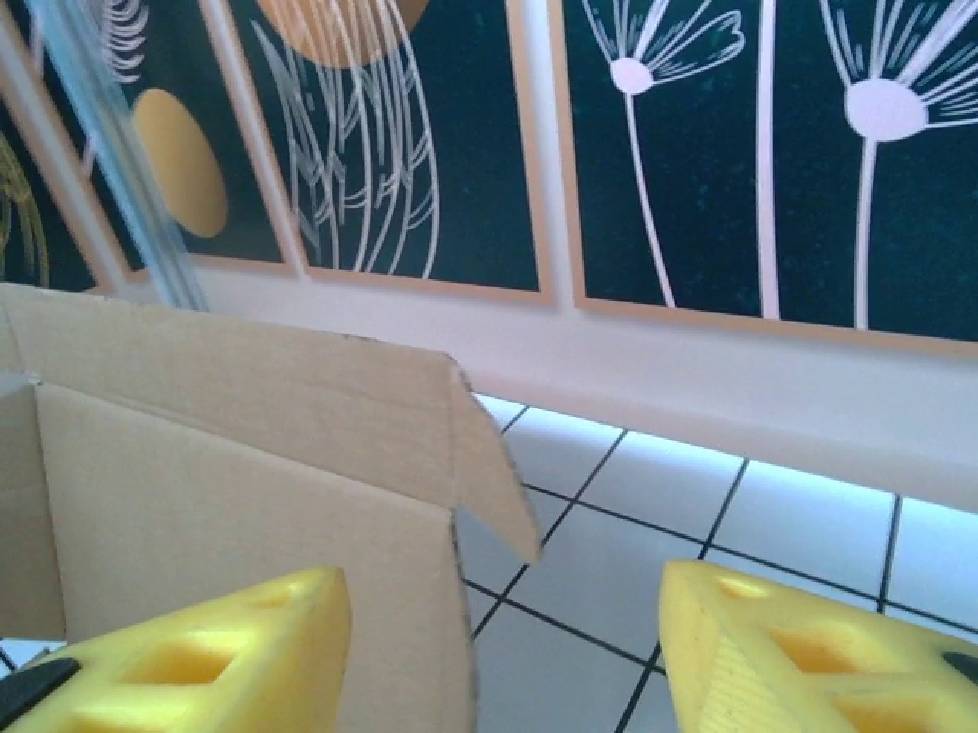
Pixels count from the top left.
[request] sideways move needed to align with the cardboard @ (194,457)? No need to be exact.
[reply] Probably 0.12 m to the left.
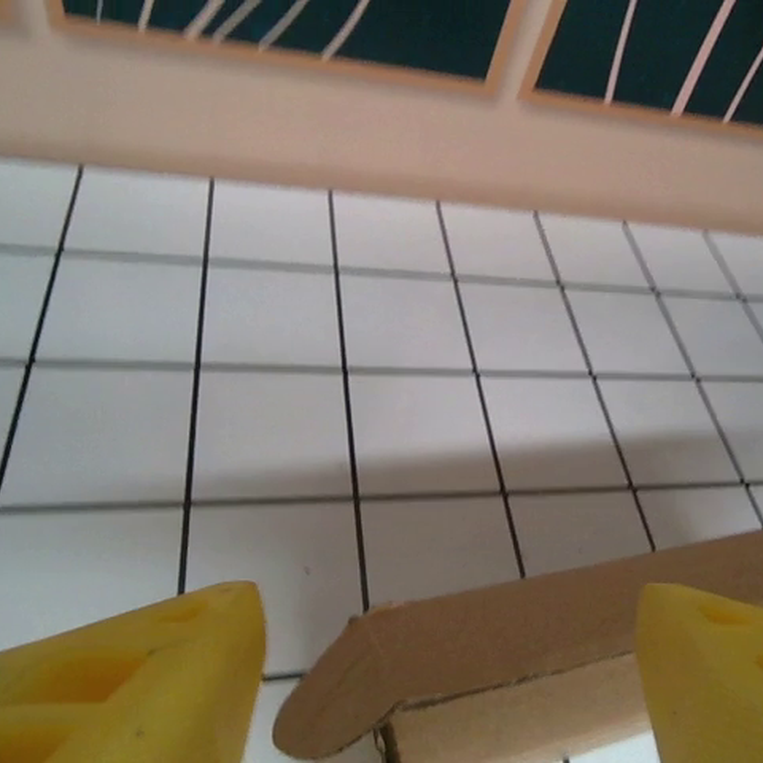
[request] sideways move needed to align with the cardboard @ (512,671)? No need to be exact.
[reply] Probably 0.02 m to the right.
